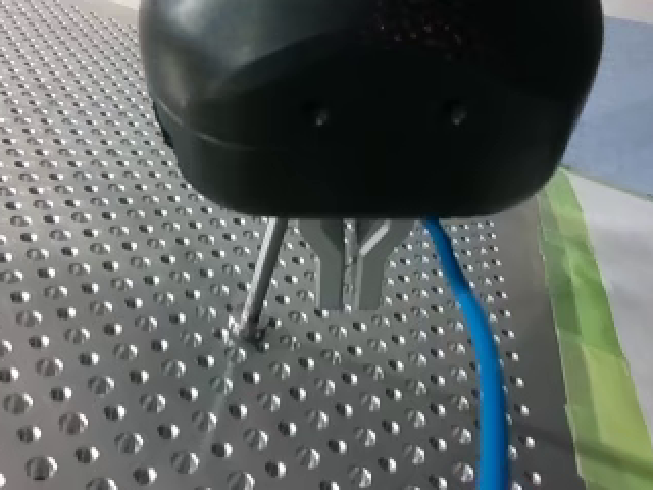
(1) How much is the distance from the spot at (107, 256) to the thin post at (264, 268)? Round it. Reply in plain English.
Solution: Taking depth into account, the spot at (107, 256) and the thin post at (264, 268) are 0.08 meters apart.
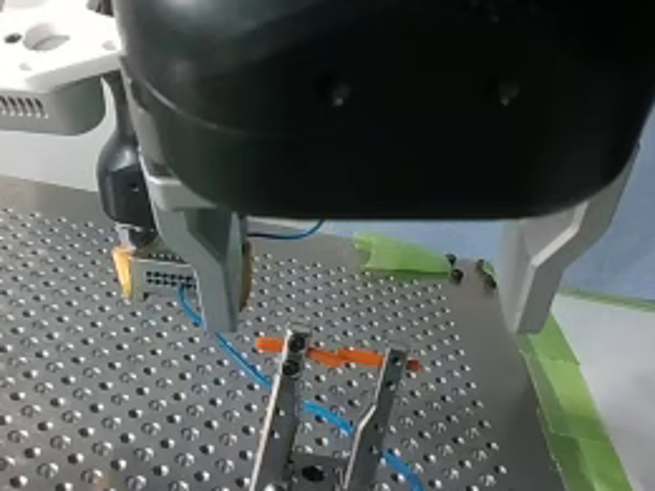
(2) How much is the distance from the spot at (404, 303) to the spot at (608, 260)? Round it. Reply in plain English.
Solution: Taking depth into account, the spot at (404, 303) and the spot at (608, 260) are 0.27 meters apart.
